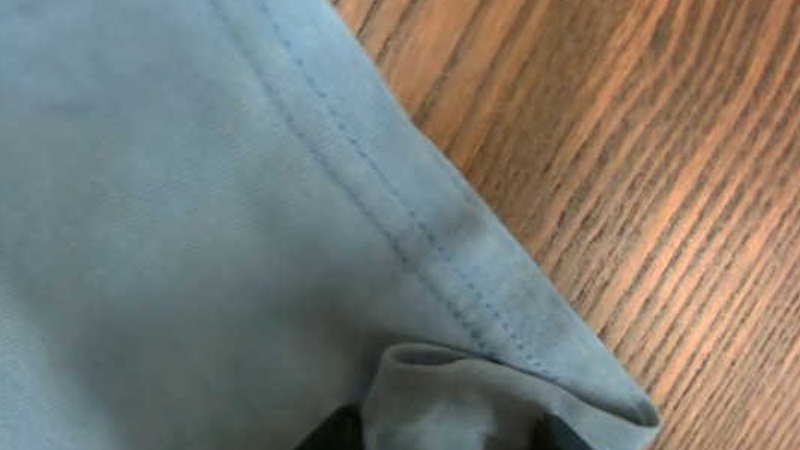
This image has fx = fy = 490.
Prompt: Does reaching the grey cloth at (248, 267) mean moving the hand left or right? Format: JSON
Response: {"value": "left"}

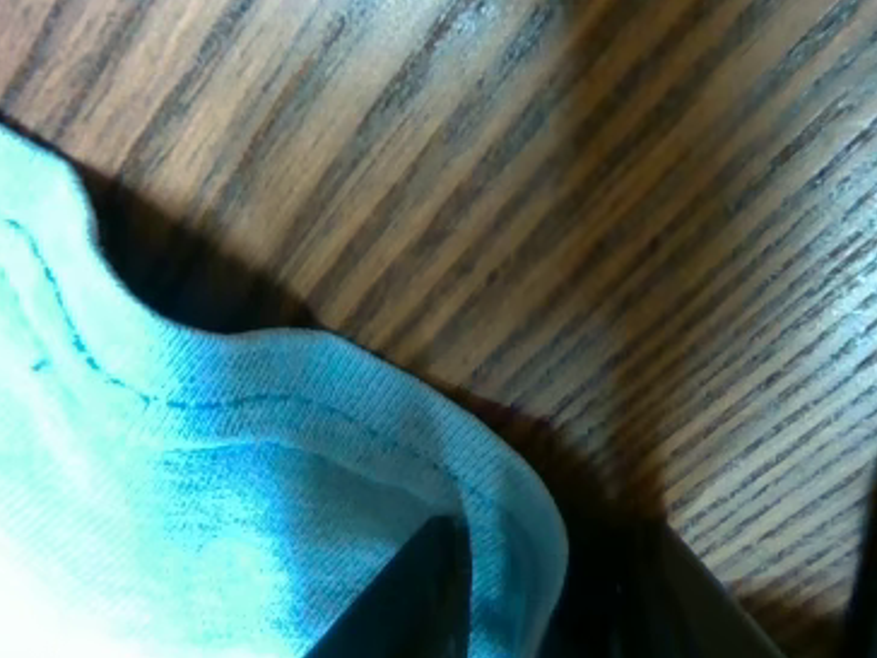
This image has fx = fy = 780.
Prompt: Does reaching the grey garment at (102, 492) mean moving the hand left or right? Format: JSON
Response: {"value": "left"}

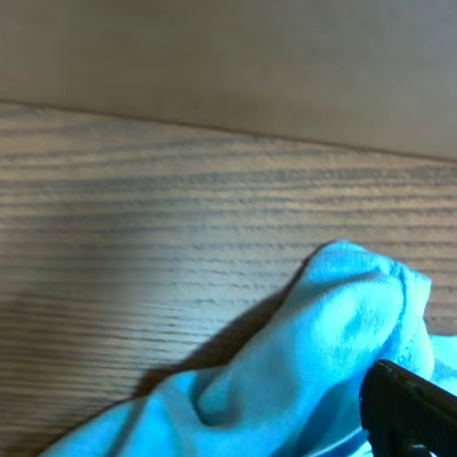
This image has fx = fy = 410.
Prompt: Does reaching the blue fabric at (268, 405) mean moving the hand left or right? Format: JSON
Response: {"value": "right"}

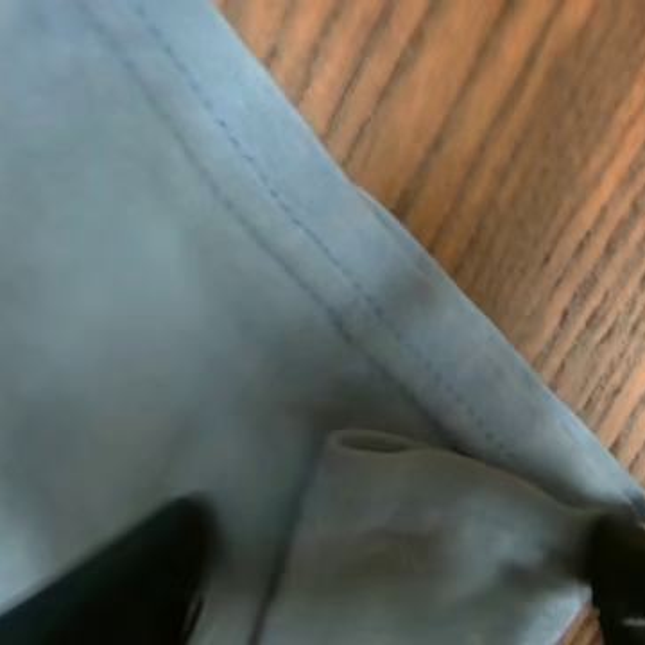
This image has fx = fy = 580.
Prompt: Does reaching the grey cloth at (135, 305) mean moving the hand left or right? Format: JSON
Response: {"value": "left"}

